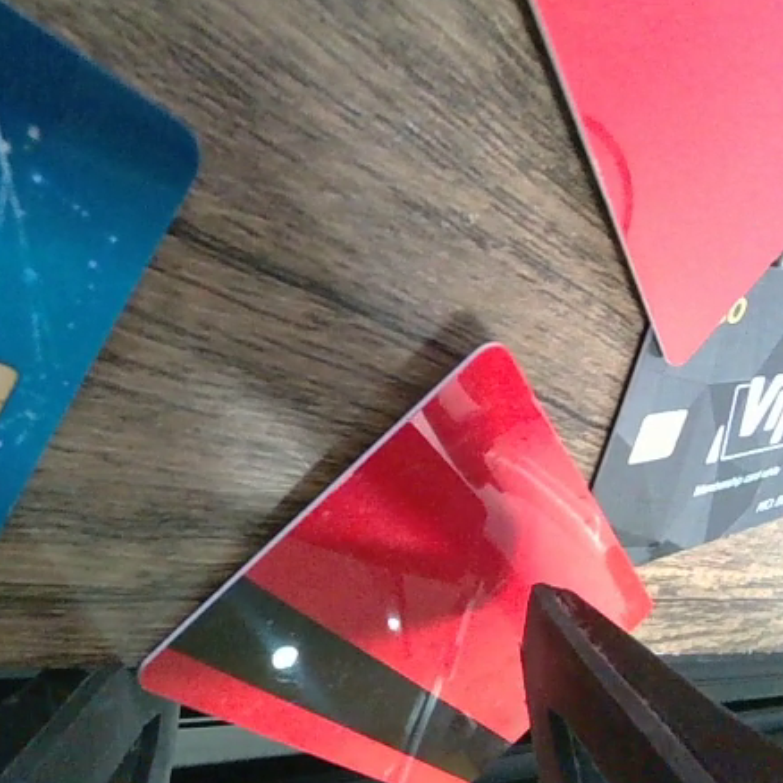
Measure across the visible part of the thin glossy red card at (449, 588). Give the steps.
Physical span ≈ 5.4 cm
Edges: (285, 742), (576, 470)
Span in the image = √((576 − 285)² + (742 − 470)²) = 398 px
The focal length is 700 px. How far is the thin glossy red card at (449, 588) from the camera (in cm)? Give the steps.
Depth = focal length × physical span / span in the image = 700 × 5.4 / 398 = 9.5 cm
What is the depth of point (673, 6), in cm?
7.1
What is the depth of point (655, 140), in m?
0.078
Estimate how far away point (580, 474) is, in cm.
10.0
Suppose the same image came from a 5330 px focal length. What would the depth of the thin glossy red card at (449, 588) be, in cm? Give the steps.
Depth = focal length × physical span / span in the image = 5330 × 5.4 / 398 = 72.3 cm
